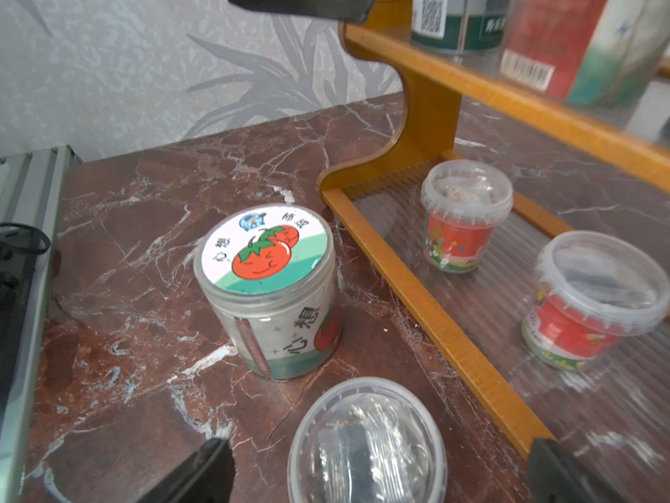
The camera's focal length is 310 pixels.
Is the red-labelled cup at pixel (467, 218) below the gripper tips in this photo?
No.
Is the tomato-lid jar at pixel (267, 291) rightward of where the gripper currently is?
No
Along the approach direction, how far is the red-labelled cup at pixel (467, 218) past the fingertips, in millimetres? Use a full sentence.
The approach-axis offset between the TCP and the red-labelled cup at pixel (467, 218) is 157 mm.
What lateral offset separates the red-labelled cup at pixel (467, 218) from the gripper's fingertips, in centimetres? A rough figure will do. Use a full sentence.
Taken left-right from the claw, the red-labelled cup at pixel (467, 218) is located 6 cm right.
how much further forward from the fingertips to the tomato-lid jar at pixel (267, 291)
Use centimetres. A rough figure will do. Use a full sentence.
The axial distance from the jaws to the tomato-lid jar at pixel (267, 291) is 8 cm.
